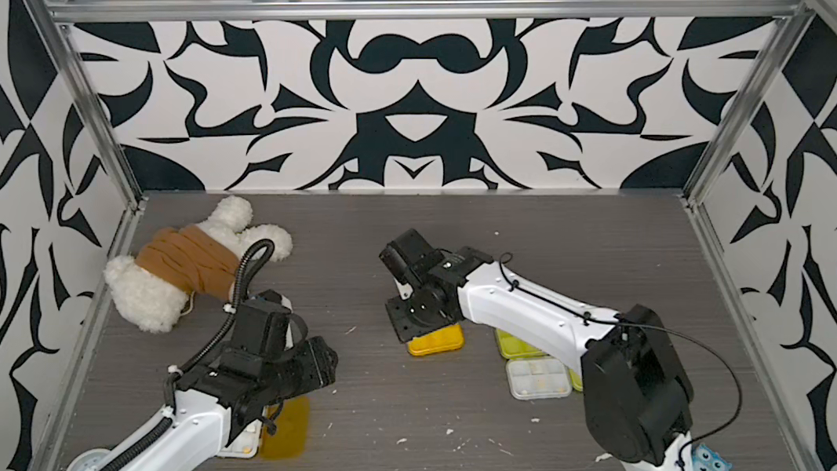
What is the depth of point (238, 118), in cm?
113.6
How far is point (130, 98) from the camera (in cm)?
109.1
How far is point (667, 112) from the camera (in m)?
1.139
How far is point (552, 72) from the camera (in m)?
1.072
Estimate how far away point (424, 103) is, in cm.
111.5
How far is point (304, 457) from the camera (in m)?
0.885
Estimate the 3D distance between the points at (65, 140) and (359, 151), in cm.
52.8
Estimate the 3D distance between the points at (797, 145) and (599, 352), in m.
0.705
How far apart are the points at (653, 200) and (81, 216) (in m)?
1.135
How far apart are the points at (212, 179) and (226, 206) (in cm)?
15.7
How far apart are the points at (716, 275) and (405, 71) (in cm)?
71.8
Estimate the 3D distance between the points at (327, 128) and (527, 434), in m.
0.664
